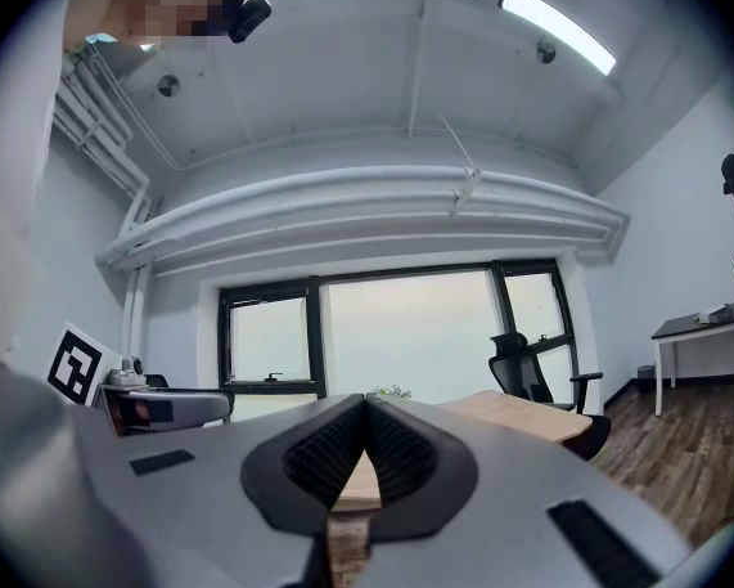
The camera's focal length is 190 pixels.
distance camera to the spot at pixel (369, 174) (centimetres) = 91.3
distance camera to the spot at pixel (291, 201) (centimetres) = 103.4
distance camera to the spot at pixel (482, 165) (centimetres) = 157.8
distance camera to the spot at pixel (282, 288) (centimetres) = 156.4
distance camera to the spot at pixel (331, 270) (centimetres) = 151.4
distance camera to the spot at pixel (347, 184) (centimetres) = 93.3
